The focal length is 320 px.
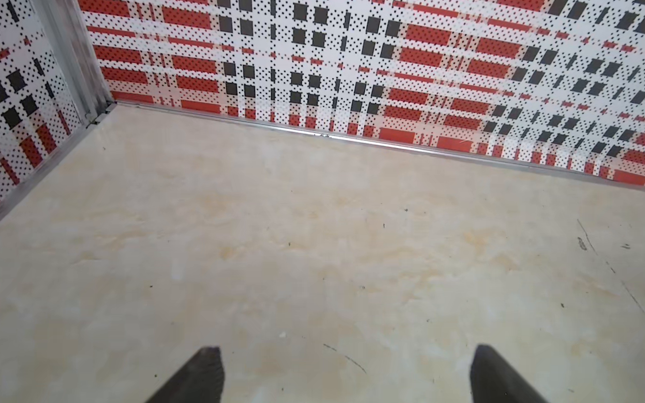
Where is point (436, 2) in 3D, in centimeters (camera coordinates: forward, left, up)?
(44.2, -16.5, 26.9)

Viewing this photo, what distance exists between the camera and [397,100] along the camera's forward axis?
0.557m

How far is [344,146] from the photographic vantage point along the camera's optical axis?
21.23 inches

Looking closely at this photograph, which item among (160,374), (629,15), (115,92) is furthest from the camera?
(115,92)

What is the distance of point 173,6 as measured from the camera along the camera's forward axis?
0.473 meters

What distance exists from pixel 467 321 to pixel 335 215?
19.6 cm

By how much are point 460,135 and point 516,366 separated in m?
0.391

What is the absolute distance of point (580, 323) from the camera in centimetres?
36.5

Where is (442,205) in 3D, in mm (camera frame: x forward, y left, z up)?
(472, -182, -5)

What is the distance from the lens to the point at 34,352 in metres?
0.299

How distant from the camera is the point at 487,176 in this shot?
52.8cm

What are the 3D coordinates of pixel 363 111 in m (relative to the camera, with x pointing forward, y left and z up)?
(0.576, -0.077, 0.154)

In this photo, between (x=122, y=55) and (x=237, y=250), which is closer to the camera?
(x=237, y=250)

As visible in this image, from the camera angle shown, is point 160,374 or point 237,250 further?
point 237,250

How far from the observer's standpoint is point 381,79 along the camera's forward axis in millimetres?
532

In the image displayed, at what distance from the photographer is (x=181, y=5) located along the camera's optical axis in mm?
471

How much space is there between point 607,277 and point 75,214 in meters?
0.673

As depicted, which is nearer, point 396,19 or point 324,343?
point 324,343

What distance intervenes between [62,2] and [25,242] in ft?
1.051

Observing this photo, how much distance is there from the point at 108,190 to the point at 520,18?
609 millimetres

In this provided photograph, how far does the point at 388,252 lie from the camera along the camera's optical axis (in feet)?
1.331

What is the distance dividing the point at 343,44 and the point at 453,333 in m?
0.407

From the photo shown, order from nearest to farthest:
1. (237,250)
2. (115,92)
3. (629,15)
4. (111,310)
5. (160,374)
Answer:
(160,374) → (111,310) → (237,250) → (629,15) → (115,92)
